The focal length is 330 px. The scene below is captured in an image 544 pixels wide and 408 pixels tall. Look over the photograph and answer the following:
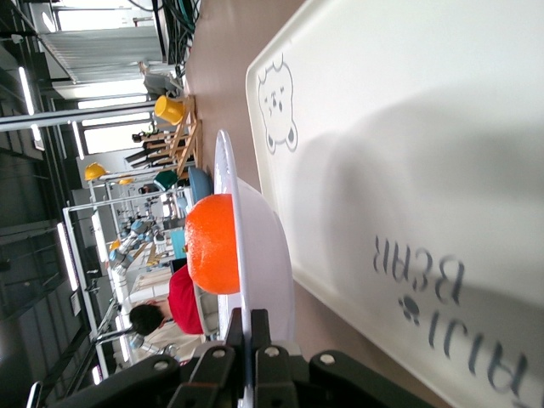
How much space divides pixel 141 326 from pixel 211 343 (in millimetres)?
2144

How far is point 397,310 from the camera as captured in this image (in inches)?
9.27

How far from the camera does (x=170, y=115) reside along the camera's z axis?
104.0 centimetres

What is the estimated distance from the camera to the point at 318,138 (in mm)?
300

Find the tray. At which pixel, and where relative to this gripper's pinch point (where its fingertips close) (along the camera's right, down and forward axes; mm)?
[408, 153], offset (91, -91, 32)

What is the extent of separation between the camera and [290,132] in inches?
13.99

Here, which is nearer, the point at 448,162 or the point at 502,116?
the point at 502,116

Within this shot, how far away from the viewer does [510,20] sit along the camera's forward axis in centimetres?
12.9

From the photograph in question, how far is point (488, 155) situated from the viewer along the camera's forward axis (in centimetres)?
14.9

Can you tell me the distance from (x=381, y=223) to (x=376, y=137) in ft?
0.200

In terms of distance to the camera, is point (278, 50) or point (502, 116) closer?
point (502, 116)

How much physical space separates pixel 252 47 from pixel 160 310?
1980 mm

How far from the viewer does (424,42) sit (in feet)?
0.557

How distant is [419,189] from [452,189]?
2.4 cm

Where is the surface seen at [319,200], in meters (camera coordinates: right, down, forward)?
(0.044, -0.005, 0.321)

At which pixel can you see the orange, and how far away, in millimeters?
(213, 243), 196 millimeters

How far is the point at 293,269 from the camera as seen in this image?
16.57 inches

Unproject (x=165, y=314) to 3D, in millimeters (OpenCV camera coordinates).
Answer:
(-688, 688, 2072)

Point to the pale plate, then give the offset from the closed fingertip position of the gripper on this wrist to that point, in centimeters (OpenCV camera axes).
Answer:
[270, 256], offset (0.9, -3.3, 1.1)

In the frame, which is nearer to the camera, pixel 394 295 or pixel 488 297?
pixel 488 297
